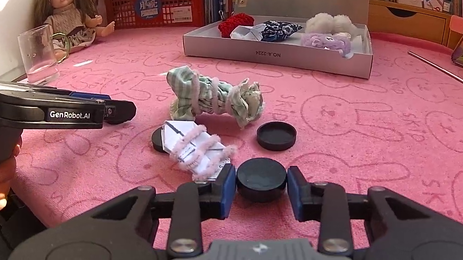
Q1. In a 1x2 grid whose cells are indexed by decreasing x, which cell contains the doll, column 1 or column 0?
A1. column 1

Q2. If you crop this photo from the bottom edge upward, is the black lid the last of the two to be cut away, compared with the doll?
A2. no

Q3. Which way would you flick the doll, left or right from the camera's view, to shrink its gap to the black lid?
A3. right

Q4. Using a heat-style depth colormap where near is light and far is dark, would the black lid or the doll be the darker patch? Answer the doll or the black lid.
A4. the doll

